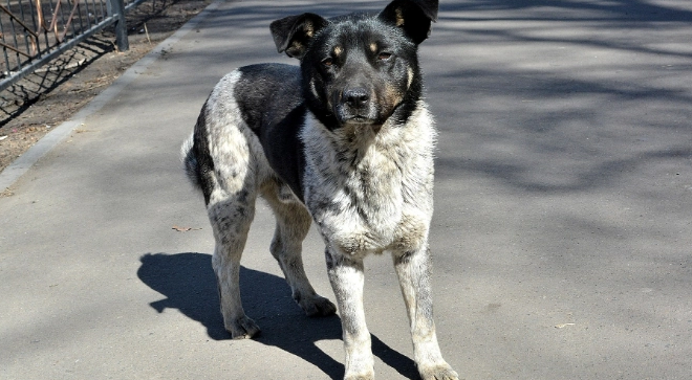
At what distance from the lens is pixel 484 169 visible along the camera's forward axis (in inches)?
271

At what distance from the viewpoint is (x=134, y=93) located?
9663 mm

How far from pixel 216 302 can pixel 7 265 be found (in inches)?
60.4

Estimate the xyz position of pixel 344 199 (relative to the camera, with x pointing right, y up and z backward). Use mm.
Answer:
(-7, -41, -4078)

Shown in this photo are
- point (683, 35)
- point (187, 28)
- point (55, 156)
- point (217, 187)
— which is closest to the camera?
point (217, 187)

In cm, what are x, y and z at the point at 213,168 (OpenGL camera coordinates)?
(-70, 12, -489)

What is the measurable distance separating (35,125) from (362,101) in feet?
19.6

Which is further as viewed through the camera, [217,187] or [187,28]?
[187,28]

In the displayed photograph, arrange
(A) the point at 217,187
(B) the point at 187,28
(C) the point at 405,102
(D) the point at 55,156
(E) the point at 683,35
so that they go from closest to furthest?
(C) the point at 405,102
(A) the point at 217,187
(D) the point at 55,156
(E) the point at 683,35
(B) the point at 187,28

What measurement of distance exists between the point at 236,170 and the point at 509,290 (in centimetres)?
161

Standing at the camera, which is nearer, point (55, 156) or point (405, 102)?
point (405, 102)

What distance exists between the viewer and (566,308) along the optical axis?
480 cm

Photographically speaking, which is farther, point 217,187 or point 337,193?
point 217,187

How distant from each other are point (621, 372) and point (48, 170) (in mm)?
5082

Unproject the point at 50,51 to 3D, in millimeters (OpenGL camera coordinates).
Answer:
(-3282, 1539, -10331)

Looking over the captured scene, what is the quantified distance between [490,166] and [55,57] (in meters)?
5.44

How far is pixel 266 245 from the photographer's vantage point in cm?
595

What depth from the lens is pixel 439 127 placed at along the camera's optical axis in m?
7.94

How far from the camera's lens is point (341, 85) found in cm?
378

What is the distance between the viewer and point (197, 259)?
5843mm

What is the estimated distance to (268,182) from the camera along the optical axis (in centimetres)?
493

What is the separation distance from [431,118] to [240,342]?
1.55m

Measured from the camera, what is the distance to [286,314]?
16.6 ft
